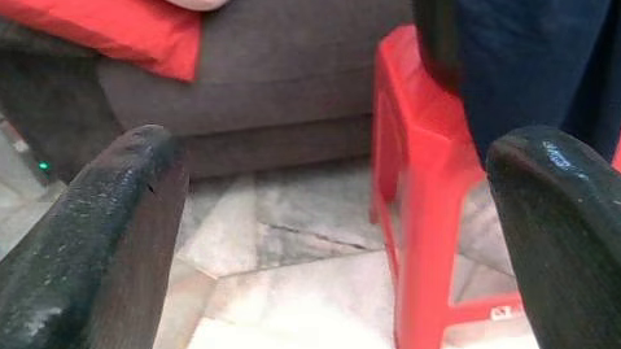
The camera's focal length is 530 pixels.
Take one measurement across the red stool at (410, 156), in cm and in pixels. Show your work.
True size ~ 41.2 cm
Opposite edges: (379, 47), (458, 322)
Apparent size = sqrt((458 - 379)**2 + (322 - 47)**2) = 286 px
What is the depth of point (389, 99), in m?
0.72
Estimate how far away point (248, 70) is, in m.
0.88
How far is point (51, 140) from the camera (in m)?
1.00
